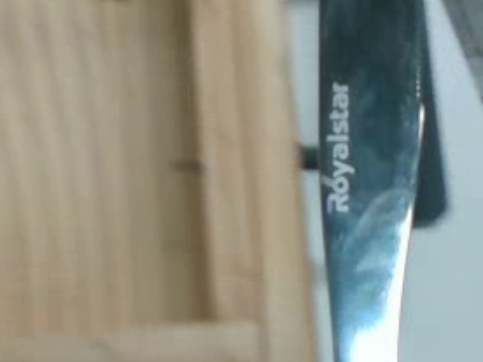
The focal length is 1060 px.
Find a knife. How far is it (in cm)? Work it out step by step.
Location: (364, 149)
Opposite edges: (319, 118), (422, 118)
Apparent span = 422 - 319 = 103 px
Physical span ≈ 1.7 cm
Distance from the camera = focal length · physical span / apparent span = 1060 · 1.7 / 103 = 17.5 cm
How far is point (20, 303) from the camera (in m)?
0.44
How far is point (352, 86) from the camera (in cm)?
17.8
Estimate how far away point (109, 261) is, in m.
0.44
